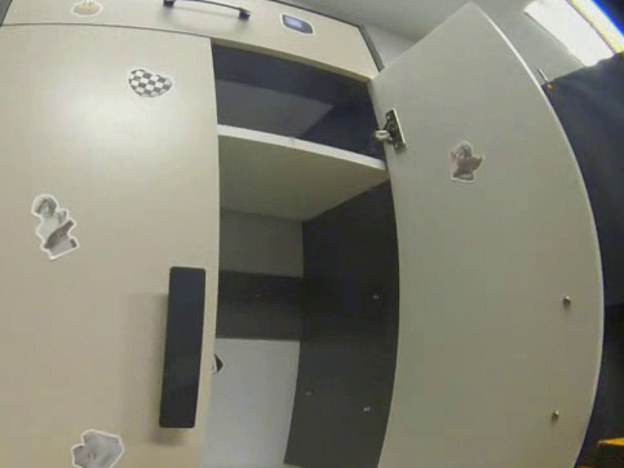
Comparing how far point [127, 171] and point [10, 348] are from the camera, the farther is point [127, 171].
